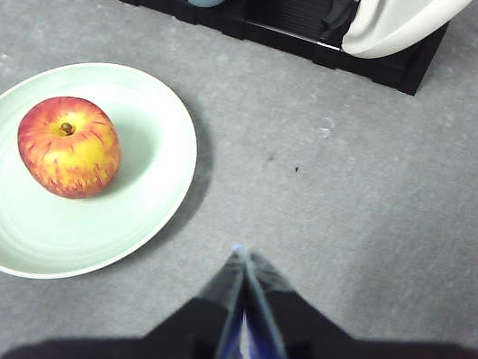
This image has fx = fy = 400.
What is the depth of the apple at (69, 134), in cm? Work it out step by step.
Actual size ≈ 7.5 cm
Endpoints: (69, 96), (69, 197)
Apparent size = 197 − 96 = 101 px
Depth = focal length × actual size / apparent size = 400 × 7.5 / 101 = 29.7 cm
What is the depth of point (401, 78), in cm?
37.4
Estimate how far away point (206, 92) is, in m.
0.391
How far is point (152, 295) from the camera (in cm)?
30.4
